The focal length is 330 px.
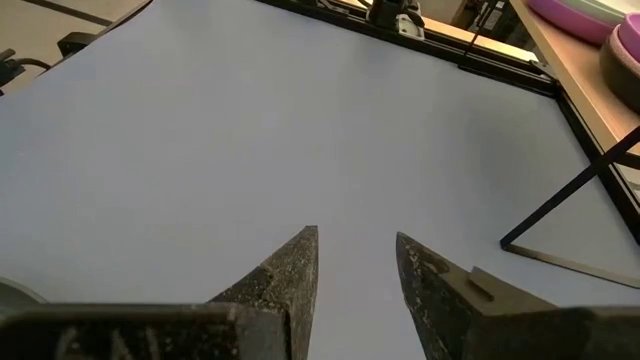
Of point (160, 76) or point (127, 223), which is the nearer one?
point (127, 223)

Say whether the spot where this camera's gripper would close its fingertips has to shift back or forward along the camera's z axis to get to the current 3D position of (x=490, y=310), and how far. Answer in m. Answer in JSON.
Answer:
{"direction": "back", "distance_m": 0.053}

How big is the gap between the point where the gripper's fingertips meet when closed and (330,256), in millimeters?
187

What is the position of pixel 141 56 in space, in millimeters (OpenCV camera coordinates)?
(-224, -156, 400)

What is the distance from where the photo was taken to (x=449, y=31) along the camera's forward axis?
659mm

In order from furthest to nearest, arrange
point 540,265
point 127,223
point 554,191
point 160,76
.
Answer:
point 554,191
point 160,76
point 540,265
point 127,223

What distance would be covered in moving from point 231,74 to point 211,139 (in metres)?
0.12

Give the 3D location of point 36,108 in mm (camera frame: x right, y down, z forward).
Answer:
(-278, -72, 313)

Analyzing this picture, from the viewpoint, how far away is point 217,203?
29.6cm

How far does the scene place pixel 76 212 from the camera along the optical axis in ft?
0.85

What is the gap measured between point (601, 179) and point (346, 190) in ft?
1.34

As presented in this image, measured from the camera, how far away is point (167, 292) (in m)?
0.24

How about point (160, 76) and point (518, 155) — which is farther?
point (518, 155)

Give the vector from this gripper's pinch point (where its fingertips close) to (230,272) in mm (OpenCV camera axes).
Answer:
(-83, 54, 150)

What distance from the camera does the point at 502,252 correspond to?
34.1cm

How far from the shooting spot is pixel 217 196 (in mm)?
300

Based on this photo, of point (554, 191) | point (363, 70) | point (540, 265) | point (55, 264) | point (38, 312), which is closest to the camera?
point (38, 312)

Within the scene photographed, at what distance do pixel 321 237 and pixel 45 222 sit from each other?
221 mm

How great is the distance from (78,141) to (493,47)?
720 mm

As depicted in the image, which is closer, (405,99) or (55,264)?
(55,264)

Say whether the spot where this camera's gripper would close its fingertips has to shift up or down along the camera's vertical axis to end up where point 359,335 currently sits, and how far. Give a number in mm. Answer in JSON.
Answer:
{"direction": "down", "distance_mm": 102}

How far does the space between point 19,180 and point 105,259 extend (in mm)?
107

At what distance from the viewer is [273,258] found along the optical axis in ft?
0.26

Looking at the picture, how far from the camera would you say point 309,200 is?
1.059 ft

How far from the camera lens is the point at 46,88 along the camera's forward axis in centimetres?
33.1

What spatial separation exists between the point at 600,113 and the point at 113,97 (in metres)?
0.47

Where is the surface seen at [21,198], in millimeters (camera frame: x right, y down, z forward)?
(-239, 13, 255)
